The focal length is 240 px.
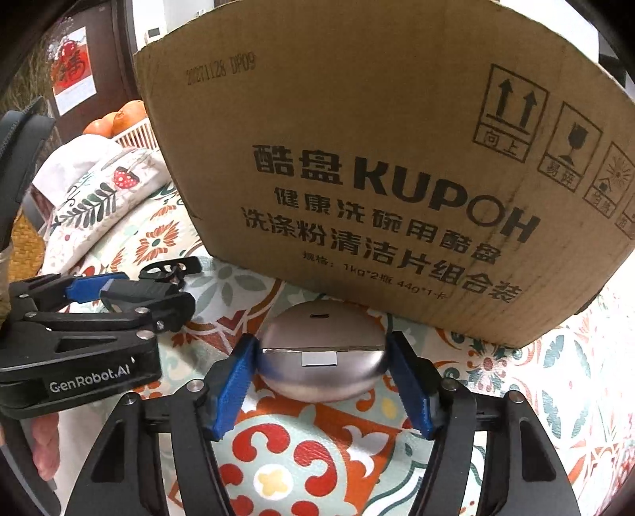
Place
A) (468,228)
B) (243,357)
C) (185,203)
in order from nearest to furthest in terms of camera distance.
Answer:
(468,228)
(243,357)
(185,203)

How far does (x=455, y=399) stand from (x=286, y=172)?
0.099 m

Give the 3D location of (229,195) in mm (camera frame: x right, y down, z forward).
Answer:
(-43, -36, 105)

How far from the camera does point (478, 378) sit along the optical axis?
111mm

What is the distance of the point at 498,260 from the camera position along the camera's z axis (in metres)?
0.074

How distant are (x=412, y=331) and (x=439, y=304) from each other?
2.9 centimetres

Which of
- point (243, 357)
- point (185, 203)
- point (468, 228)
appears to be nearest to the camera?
point (468, 228)

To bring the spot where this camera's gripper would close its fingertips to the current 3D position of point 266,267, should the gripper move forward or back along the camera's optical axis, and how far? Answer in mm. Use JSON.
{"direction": "forward", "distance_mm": 19}

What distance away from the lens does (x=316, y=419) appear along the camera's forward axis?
106 mm

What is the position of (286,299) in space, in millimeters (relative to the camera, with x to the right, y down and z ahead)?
(-21, 16, 149)

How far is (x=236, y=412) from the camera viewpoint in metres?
0.080

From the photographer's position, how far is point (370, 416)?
106 mm

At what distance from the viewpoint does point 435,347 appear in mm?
125

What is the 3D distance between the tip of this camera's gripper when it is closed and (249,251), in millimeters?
67

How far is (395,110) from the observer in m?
0.052

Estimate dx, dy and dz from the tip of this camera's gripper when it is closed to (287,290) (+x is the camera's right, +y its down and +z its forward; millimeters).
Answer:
(-22, -26, 23)

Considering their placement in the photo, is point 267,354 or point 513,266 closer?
point 513,266

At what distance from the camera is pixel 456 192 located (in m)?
0.063

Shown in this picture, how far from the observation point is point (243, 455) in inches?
3.66

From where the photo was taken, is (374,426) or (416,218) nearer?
(416,218)

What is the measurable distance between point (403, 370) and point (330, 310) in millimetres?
44

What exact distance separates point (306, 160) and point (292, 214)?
0.028 meters

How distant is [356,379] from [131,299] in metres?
0.139

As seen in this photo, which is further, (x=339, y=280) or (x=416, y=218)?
(x=339, y=280)

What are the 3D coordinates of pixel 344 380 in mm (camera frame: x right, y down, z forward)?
(10, 44, 95)

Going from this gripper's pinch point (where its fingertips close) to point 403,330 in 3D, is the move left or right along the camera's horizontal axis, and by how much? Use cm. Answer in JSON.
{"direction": "right", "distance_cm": 4.6}

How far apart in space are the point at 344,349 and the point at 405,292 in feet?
0.136
